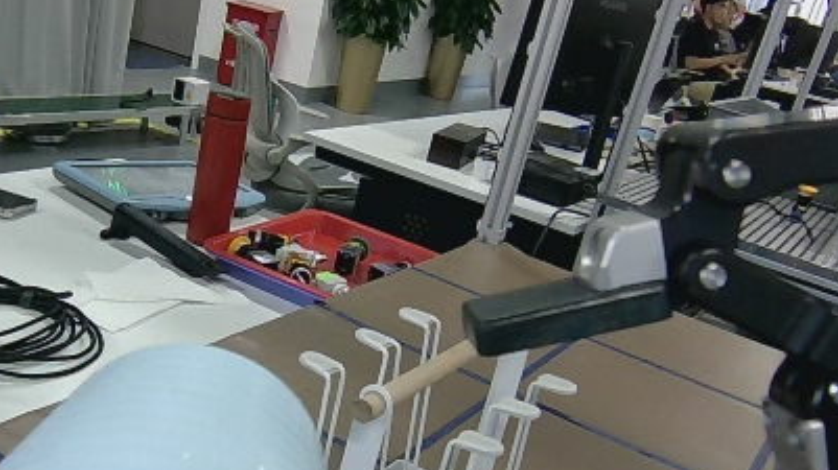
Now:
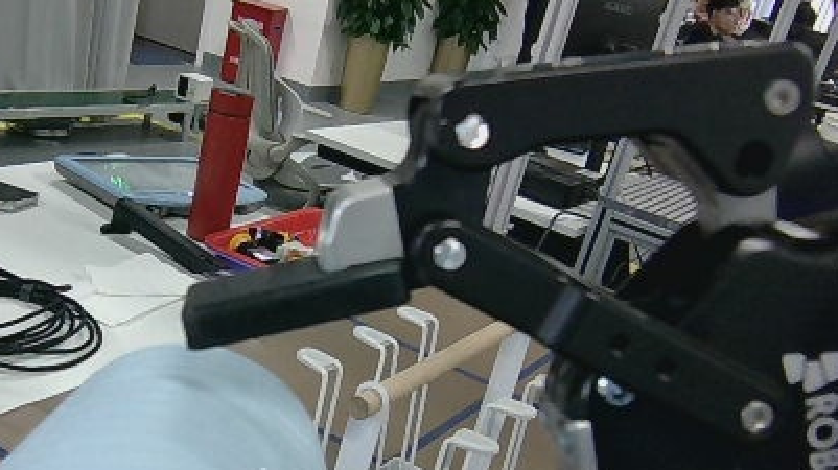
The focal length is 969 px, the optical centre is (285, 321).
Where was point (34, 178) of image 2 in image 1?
[32, 184]
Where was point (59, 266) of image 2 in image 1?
[59, 272]
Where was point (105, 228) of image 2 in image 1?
[104, 234]
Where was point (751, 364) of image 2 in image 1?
moved
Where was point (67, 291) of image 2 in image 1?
[68, 297]
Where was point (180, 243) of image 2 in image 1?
[180, 247]
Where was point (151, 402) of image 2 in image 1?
moved
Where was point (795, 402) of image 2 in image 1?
moved
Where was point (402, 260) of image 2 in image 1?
moved
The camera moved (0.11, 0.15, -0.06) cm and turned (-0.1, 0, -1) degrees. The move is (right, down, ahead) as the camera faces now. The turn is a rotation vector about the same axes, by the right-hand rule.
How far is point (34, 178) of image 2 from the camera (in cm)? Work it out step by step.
Same point in image 1: (32, 184)
Lens distortion: small
With the camera's turn undone = (32, 184) rotated by (0.1, 0, 1) degrees = (34, 178)
Parallax in x = 34 - 34 = 0 px, too small to triangulate
Depth by eye ≈ 153.1 cm
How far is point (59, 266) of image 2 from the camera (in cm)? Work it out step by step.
Same point in image 1: (59, 272)
Lens distortion: small
With the camera's turn undone = (59, 272) rotated by (0.1, 0, 1) degrees = (60, 266)
Parallax in x = 60 - 59 = 1 px, too small to triangulate
Depth by eye ≈ 123.1 cm
